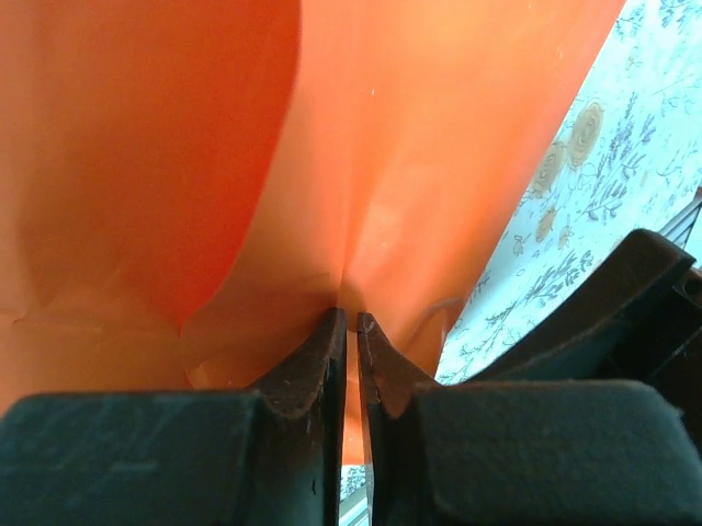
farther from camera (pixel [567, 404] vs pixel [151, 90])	pixel [151, 90]
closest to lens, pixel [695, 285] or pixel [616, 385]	pixel [616, 385]
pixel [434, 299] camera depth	16.8 cm
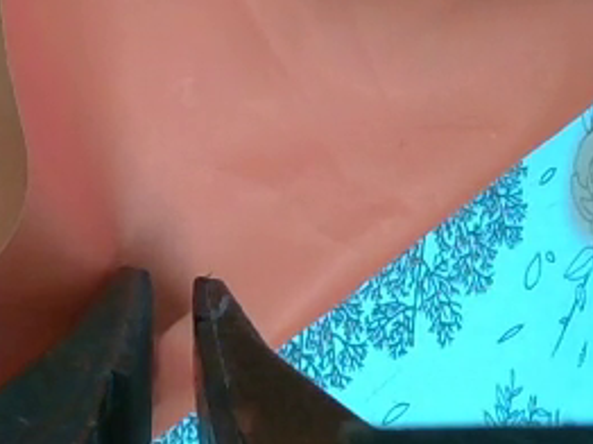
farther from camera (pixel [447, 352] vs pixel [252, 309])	pixel [447, 352]
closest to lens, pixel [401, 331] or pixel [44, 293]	pixel [44, 293]
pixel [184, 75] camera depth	15.2 cm
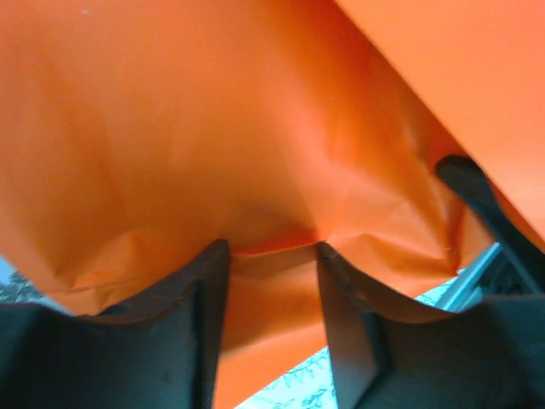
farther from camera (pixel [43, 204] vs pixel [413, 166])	pixel [413, 166]
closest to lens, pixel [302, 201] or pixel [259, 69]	pixel [259, 69]
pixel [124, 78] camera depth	10.8 cm
